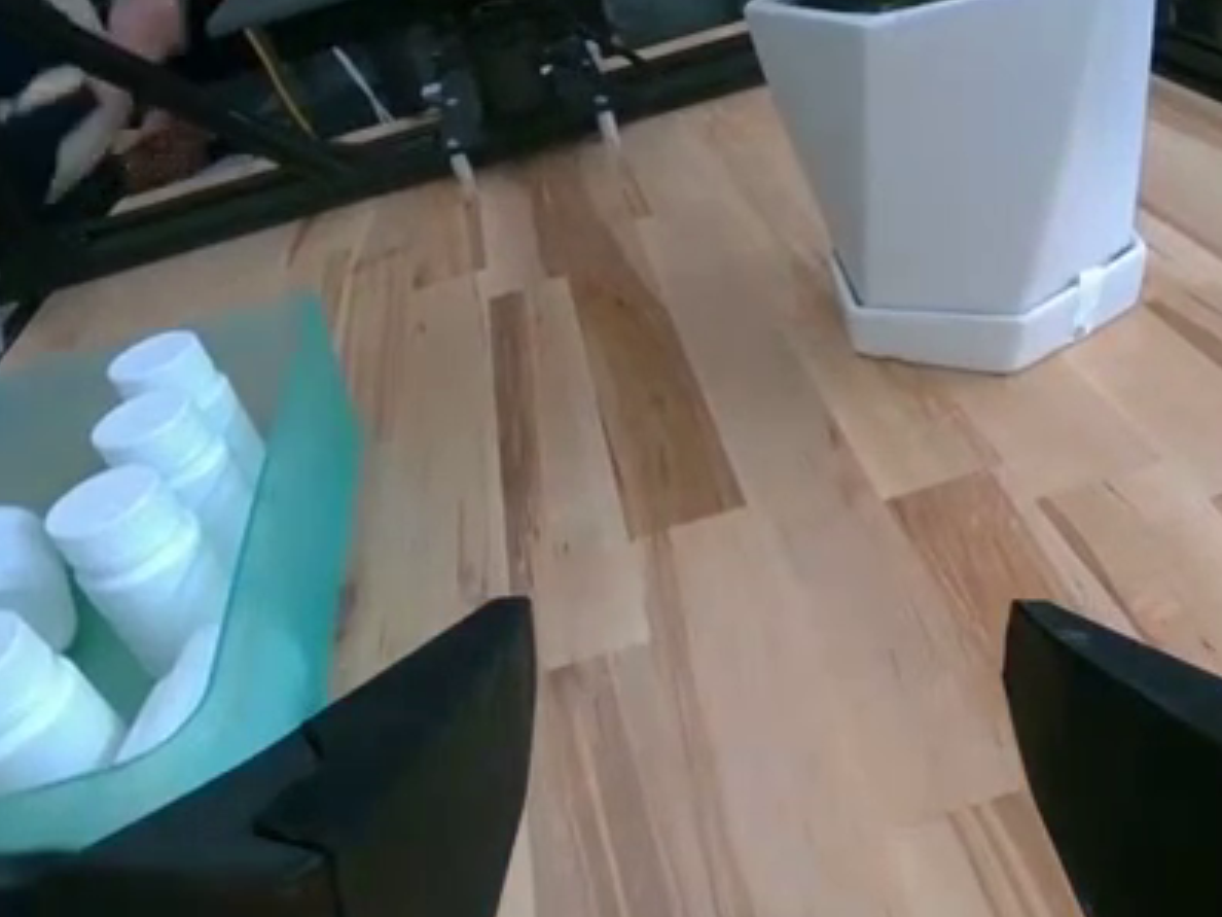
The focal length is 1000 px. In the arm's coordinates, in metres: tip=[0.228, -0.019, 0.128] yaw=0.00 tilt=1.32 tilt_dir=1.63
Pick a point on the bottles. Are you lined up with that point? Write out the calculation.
Bottles: pixel (103, 560)
Where the gripper would land if lowered straight down: below the picture
Gap right in the picture: about -0.216 m
Gap up in the picture: about 0.155 m
Picture right, in the arm's axes = (cos(yaw), sin(yaw)) = (cos(0.00), sin(0.00)) = (1.000, 0.000)
Picture up, in the arm's axes = (-sin(yaw), cos(yaw)) = (0.000, 1.000)
Move = gap right * picture right + gap up * picture up = -0.216 * (1.000, 0.000) + 0.155 * (0.000, 1.000) = (-0.216, 0.155) m
New position = tip + move = (0.228, -0.019) + (-0.216, 0.155) = (0.012, 0.136) m
Distance to move = sqrt((-0.216)^2 + 0.155^2) = 0.266 m
Lined up (within 0.02 m)? 0.266 >= 0.02, so no
